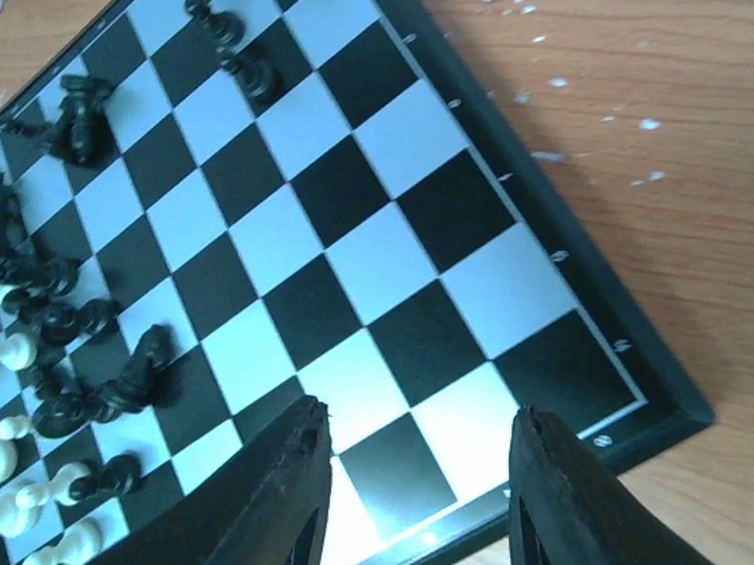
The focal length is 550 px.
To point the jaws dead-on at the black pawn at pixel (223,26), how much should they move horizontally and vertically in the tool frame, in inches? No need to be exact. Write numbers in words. Three inches to the left and two inches up
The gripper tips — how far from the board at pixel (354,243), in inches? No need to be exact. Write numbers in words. Four inches
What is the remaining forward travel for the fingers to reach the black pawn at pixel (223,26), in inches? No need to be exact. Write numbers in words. Six inches
